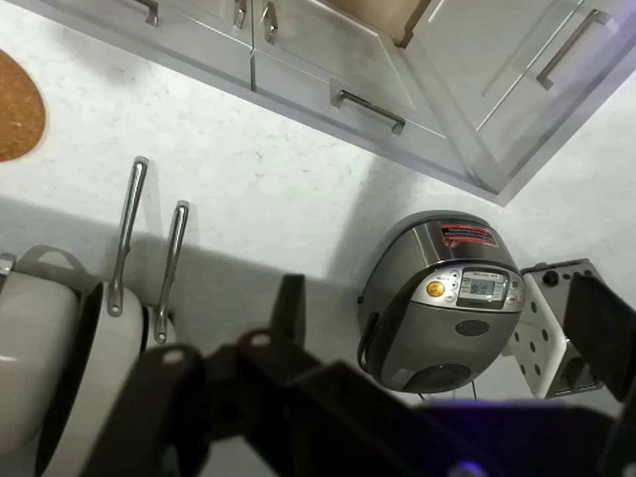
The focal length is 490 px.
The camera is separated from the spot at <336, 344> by 108.7 cm.
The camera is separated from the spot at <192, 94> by 64.8 cm.
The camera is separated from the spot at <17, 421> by 67.9 cm.
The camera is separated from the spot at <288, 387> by 9.4 cm.
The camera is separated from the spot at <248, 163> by 73.2 cm.
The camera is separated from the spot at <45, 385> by 69.2 cm.
